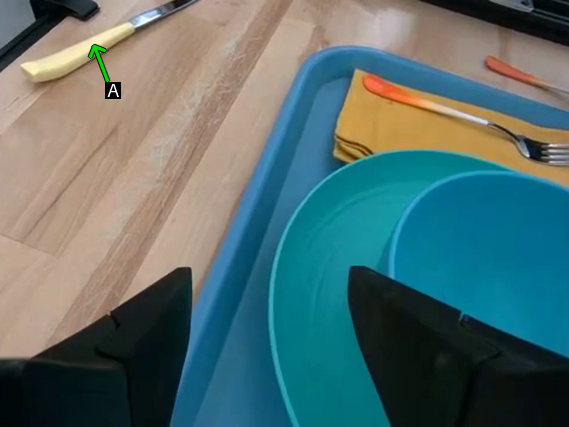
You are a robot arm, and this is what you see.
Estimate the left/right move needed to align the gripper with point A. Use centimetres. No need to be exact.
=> Left 13 centimetres
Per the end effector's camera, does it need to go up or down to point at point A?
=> Up
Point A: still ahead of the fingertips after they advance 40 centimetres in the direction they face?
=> No
